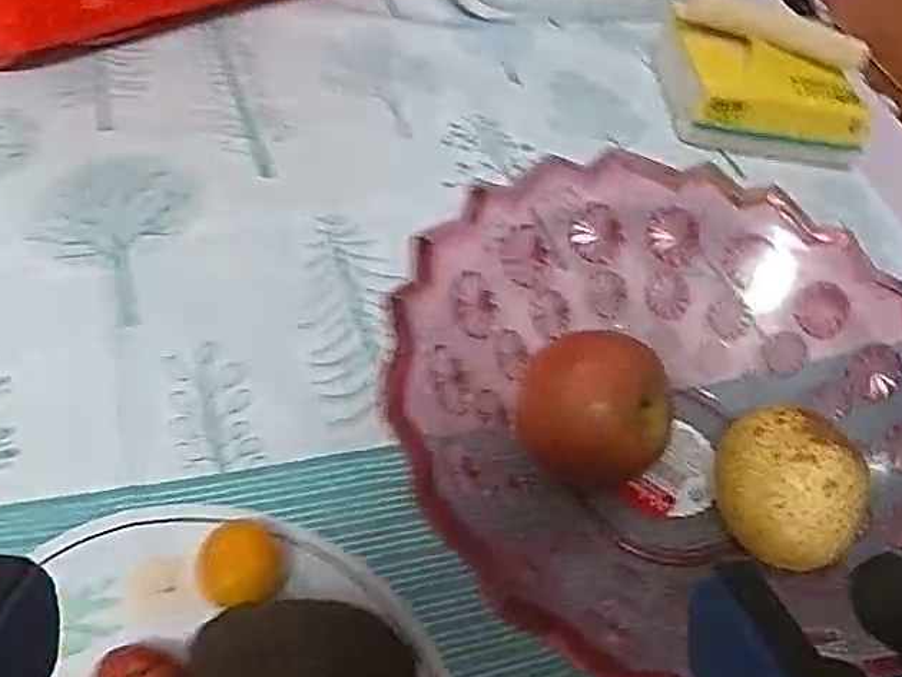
**Which way along the image's horizontal axis does the apple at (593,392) need to go to meet the plate at (760,302)? Reply with left or right.**
Right

**At a 0.03 m opening, is the apple too wide for the gripper fingers?**
Yes

